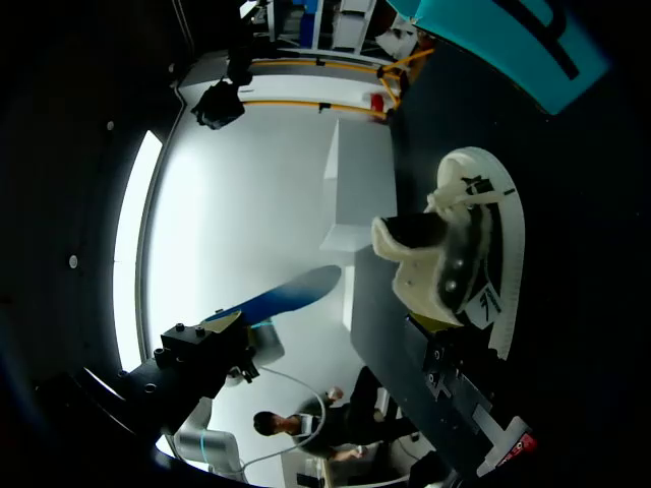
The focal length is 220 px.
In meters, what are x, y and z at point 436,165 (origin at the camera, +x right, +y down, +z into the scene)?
(0.181, -0.123, 0.301)

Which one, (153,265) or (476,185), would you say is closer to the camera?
(476,185)

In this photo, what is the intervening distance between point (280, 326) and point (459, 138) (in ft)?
5.528

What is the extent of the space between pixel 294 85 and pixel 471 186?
7.607ft

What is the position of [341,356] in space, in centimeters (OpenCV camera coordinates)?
(13.1, 96.5, 160.7)

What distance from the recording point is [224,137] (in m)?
1.791

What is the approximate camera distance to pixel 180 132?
176.5cm

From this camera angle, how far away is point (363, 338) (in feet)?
2.051

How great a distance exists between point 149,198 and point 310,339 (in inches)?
79.54

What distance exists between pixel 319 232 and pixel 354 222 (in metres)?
1.294

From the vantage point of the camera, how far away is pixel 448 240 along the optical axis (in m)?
0.151

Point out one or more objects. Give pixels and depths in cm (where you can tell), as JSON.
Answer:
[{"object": "shoe", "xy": [458, 253], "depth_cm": 14.7}, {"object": "insole", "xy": [281, 299]}]

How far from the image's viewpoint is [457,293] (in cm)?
14.3

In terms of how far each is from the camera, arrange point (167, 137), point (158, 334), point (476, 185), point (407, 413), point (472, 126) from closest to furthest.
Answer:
1. point (476, 185)
2. point (472, 126)
3. point (407, 413)
4. point (158, 334)
5. point (167, 137)

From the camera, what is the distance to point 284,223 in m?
1.715

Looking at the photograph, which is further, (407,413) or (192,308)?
(192,308)

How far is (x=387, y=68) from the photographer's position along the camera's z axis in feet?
4.697

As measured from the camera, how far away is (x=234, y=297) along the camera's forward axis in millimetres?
1588
